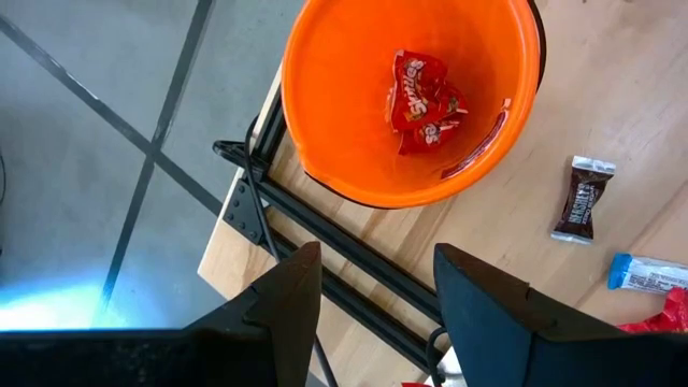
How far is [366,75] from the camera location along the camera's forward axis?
31.9 centimetres

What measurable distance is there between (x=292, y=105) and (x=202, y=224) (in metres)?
1.514

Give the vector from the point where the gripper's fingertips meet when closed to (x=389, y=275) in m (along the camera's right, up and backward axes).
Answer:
(0.034, -0.062, -0.250)

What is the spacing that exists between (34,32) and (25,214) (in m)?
1.152

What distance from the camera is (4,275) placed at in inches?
98.68

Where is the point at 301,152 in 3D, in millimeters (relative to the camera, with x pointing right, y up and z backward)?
(-33, 32, -250)

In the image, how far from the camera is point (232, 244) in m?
0.459

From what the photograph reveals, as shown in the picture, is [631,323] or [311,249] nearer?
[311,249]

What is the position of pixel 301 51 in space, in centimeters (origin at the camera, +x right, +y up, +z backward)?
(-3.3, 10.6, -25.3)

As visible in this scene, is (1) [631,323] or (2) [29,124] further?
(2) [29,124]

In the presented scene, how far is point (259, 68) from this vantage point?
4.555 feet

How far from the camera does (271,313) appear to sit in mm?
63

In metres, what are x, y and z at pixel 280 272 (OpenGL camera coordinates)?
(-0.016, -0.018, -0.082)

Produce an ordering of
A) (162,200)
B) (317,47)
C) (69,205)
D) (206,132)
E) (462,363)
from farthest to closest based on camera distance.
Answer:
1. (69,205)
2. (162,200)
3. (206,132)
4. (317,47)
5. (462,363)

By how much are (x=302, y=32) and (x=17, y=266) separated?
3.203 metres

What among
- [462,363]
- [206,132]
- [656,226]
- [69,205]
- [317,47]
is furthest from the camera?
[69,205]

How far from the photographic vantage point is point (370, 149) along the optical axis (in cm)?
31.3

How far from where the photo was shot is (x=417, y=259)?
1.203 ft

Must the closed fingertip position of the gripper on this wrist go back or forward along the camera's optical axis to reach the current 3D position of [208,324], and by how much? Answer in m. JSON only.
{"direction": "back", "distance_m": 0.051}

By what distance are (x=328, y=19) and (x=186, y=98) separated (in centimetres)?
152.9

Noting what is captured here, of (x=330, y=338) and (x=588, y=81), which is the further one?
(x=330, y=338)

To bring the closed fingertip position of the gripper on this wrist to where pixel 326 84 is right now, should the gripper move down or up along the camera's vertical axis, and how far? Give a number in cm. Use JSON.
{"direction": "up", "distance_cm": 10.9}

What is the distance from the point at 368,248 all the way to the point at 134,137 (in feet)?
5.844

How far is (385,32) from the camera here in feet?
0.972

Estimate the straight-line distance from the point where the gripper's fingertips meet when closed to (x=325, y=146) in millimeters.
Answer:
166

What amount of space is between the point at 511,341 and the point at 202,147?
1.660 meters

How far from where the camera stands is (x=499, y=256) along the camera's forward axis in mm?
334
